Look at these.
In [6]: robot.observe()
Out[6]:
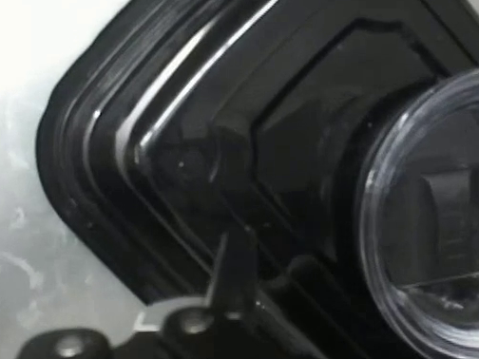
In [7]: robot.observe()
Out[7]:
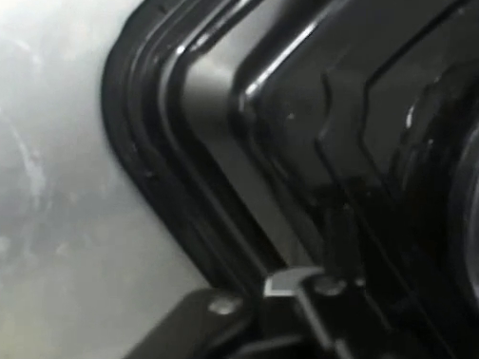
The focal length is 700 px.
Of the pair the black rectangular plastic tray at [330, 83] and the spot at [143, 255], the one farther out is the spot at [143, 255].
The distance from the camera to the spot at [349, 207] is 160 mm.
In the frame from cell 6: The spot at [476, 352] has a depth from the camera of 196 mm.
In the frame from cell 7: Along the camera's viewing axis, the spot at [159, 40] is 176 mm out.
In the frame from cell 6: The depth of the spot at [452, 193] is 201 mm.
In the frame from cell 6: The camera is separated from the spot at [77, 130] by 207 mm.
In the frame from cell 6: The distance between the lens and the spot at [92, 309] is 232 mm.
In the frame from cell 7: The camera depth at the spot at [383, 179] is 163 mm.
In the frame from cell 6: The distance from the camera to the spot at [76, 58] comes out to 225 mm.
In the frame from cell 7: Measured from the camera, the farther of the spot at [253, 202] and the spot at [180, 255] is the spot at [180, 255].
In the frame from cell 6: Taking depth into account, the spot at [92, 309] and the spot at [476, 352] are 121 mm apart.
